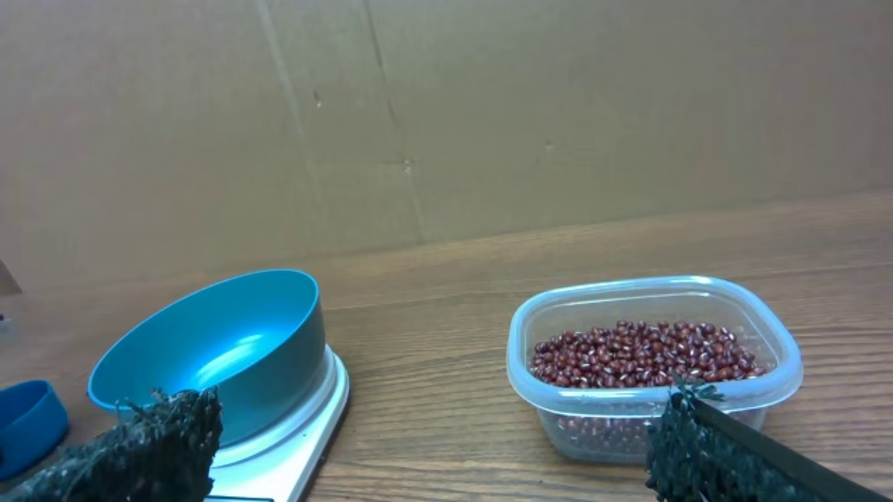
Left or right of the gripper: the bowl at (233, 339)?

Left

For a student exercise: find the displacement, in the gripper frame, from the fingertips to the scale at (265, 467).

Left: 12.3cm, down: 19.5cm and forward: 14.7cm

After going 35cm forward, am I still short of the bowl at (233, 339)? True or false?

False

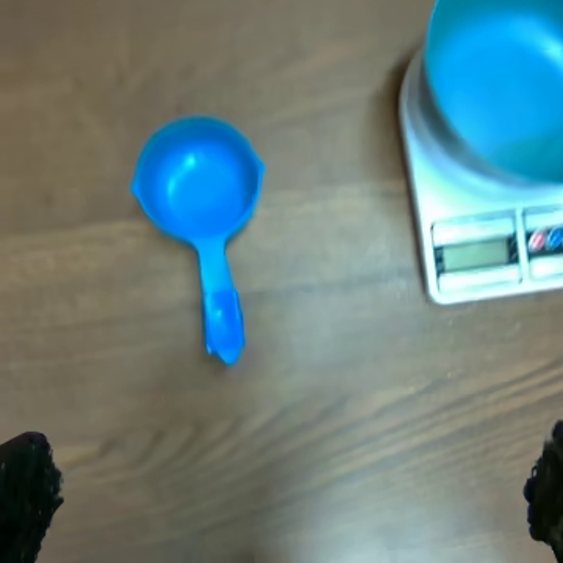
Left or right of the gripper: the small blue scoop?

Left

After going 52cm forward, am I still short of the scale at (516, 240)? True or false?

False

